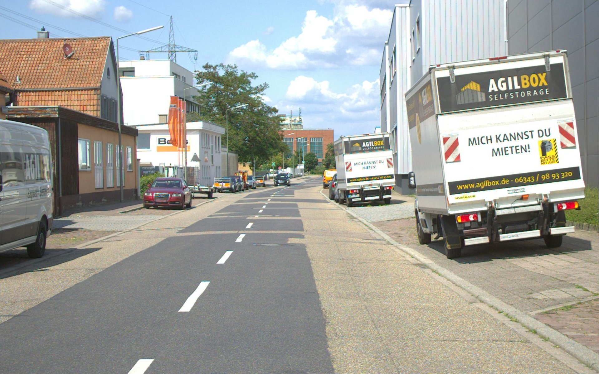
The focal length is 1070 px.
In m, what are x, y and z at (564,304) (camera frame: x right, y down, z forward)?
(3.02, 1.37, 12.07)

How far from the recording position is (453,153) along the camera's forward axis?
17.4m

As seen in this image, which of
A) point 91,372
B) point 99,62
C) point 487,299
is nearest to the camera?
point 91,372

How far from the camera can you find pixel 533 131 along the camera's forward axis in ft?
56.7

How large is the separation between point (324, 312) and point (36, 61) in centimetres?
5928

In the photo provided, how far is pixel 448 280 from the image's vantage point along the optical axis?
629 inches

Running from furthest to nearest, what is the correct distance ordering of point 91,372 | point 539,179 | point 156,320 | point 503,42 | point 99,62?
point 99,62
point 503,42
point 539,179
point 156,320
point 91,372

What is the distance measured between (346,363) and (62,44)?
63252 millimetres

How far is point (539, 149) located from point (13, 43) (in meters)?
57.2

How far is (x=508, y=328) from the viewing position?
35.2ft

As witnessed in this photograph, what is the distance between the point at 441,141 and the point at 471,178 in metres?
0.77

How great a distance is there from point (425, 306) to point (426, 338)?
8.81 ft

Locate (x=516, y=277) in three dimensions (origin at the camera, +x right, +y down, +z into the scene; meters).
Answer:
(3.13, 1.34, 15.29)

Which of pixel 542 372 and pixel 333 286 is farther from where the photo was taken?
pixel 333 286

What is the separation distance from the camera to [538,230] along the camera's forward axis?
19621 mm

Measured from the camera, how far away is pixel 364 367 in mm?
8384

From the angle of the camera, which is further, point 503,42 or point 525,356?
point 503,42

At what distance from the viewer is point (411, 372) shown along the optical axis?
26.6 ft

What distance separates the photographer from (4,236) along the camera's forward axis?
17361mm

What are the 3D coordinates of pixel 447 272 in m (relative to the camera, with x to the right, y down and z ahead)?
(2.38, 1.41, 16.93)

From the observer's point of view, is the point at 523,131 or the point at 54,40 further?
the point at 54,40

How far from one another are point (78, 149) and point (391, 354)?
115ft

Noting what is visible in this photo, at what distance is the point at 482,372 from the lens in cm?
828
